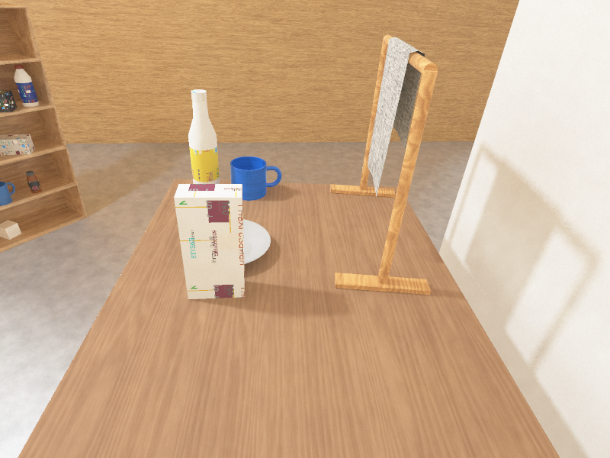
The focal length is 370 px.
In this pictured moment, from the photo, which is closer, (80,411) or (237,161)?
(80,411)

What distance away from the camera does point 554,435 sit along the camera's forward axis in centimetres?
64.8

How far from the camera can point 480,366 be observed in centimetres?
51.3

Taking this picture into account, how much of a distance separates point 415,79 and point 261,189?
1.413ft

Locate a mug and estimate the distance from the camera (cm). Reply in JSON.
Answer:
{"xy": [252, 178], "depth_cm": 83.9}

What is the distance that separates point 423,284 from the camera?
2.083ft

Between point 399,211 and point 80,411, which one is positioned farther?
point 399,211

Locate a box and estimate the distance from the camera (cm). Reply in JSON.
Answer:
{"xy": [211, 239], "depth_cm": 53.0}

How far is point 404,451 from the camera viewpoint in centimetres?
41.1

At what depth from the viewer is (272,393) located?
0.459 metres

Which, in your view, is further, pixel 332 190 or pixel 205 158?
pixel 332 190

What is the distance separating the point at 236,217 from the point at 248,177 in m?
0.337

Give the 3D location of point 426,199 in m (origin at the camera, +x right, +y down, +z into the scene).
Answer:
(0.796, -0.192, 2.442)

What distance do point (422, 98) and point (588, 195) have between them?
0.346 m

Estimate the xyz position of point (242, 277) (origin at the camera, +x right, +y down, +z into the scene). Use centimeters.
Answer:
(-9.7, 7.5, 57.4)

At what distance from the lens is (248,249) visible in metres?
0.699

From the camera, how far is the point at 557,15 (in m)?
0.669

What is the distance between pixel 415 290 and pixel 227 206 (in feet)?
1.120

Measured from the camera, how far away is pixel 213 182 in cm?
85.4

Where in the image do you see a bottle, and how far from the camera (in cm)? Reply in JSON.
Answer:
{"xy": [203, 142], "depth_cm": 79.6}
